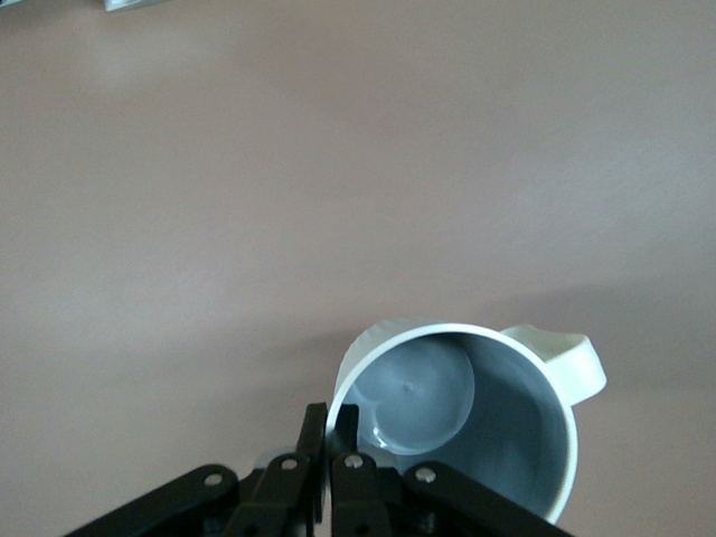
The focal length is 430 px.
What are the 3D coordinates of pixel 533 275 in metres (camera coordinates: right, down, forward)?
(0.133, 0.004, 0.333)

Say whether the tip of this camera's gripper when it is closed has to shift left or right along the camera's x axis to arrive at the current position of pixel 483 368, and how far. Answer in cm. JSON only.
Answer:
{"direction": "right", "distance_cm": 6.8}

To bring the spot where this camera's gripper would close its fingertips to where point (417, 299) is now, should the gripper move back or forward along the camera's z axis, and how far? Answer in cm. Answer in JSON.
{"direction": "forward", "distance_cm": 18.1}

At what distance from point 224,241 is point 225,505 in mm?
286

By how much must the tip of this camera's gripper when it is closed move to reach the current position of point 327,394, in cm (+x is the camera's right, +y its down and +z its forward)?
(-1.7, 4.2, 19.1)

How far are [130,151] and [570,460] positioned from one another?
0.40 meters

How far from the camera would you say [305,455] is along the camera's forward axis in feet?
0.40

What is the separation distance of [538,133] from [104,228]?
372 millimetres

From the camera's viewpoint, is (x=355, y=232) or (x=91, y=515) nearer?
(x=355, y=232)

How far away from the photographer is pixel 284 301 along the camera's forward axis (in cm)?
36.0

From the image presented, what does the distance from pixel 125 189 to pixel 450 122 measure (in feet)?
0.93

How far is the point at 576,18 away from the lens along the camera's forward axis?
324 mm

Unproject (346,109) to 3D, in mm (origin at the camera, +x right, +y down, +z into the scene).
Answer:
(-12, -131, 351)

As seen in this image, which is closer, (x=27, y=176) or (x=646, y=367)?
(x=646, y=367)

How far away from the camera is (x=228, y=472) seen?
11.2 cm

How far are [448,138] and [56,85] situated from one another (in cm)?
34.9

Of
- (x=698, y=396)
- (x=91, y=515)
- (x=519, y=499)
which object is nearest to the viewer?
(x=519, y=499)

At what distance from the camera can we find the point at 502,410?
187 millimetres

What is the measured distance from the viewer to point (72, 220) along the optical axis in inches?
15.06

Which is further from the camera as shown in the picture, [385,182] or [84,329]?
[84,329]

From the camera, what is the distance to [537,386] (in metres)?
0.16

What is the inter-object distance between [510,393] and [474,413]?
0.103ft

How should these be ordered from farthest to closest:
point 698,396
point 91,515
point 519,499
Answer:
point 91,515 > point 698,396 > point 519,499

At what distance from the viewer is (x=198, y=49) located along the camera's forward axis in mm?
367

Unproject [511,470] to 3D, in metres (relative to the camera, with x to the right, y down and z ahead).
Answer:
(0.059, 0.079, 0.169)

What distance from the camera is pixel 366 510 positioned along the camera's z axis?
9.0 cm

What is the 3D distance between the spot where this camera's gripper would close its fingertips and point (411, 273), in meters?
0.20
